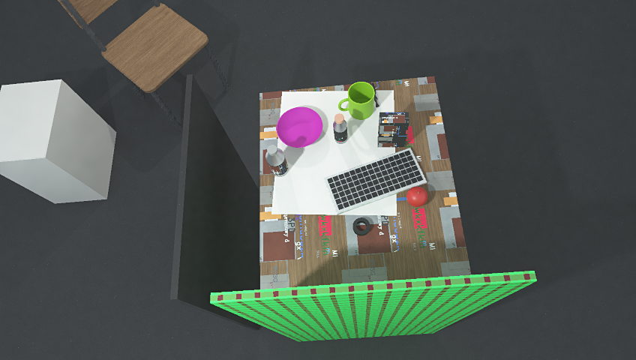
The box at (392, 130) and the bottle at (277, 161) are 0.37 m apart.
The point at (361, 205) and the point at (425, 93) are 0.47 m apart.
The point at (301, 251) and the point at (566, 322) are 1.47 m apart.
